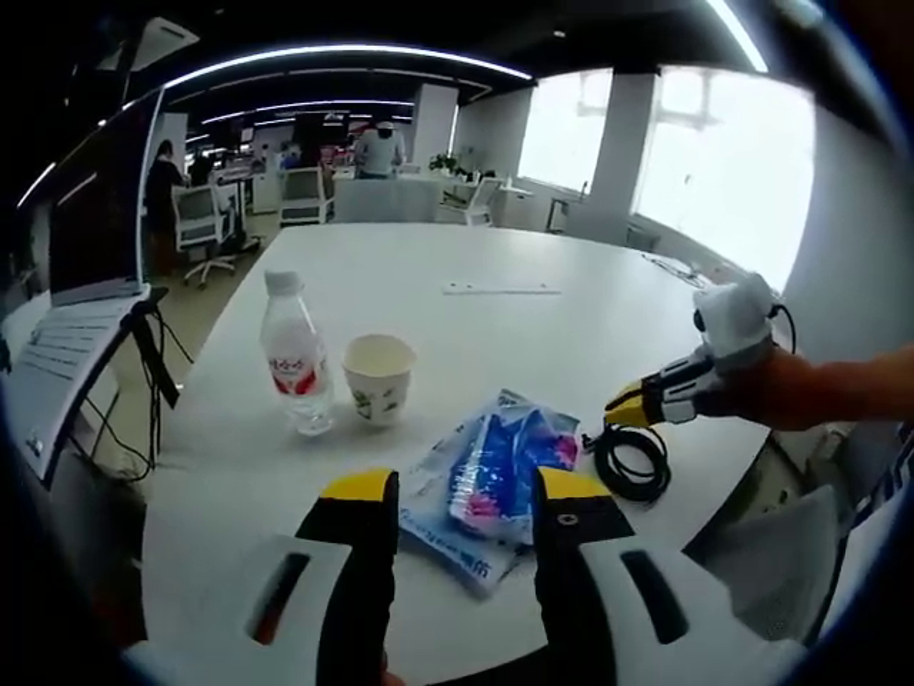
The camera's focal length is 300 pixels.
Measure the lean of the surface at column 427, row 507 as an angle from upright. 83 degrees
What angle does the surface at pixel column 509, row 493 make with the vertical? 77 degrees
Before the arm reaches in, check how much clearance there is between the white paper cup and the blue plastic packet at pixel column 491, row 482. 2.7 inches
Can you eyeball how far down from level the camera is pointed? 34 degrees
